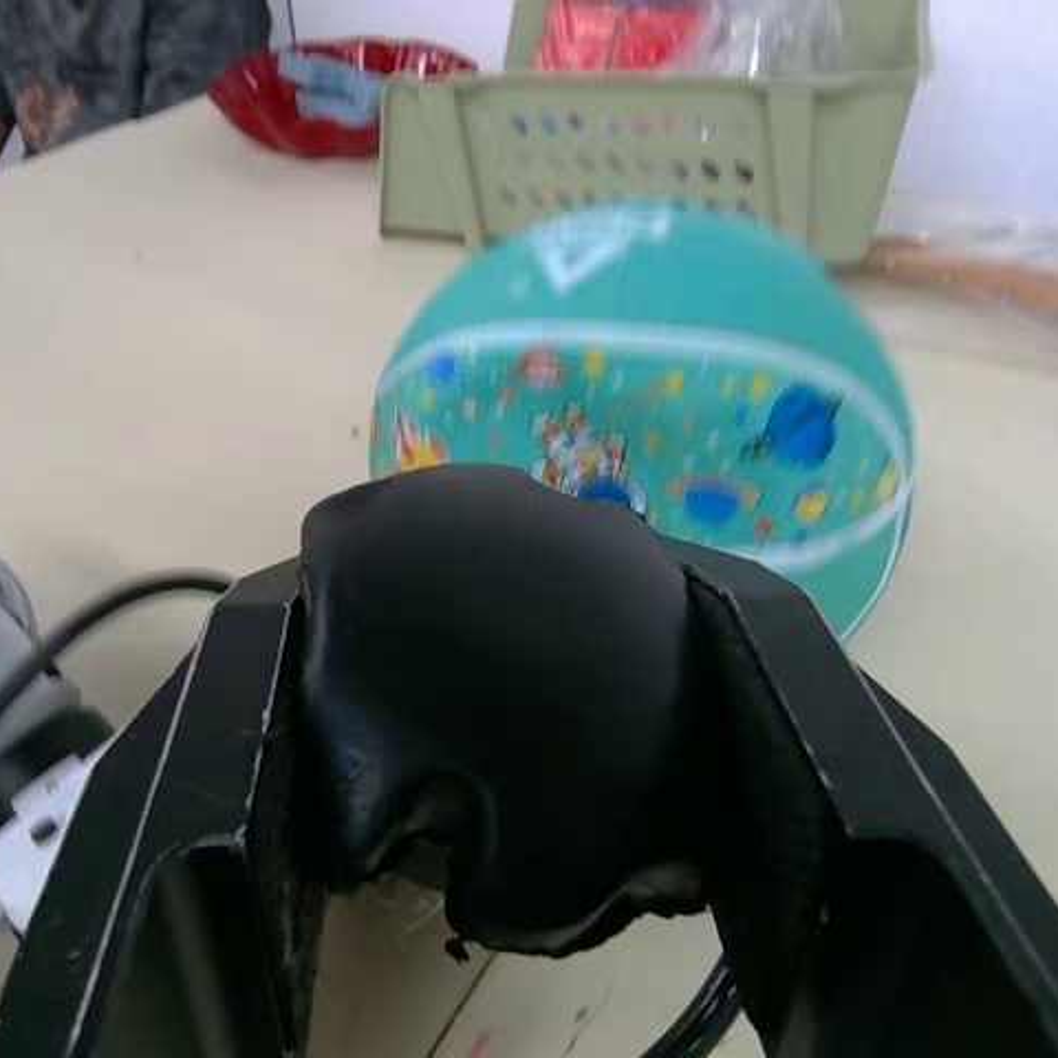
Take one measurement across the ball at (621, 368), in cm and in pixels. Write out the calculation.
Physical size: about 14.8 cm
Edges: (430, 302), (912, 469)
Size in the image = sqrt((912 - 430)^2 + (469 - 302)^2) = 510 px
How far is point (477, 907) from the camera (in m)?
0.060
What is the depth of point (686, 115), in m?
0.470
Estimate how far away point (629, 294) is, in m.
0.226
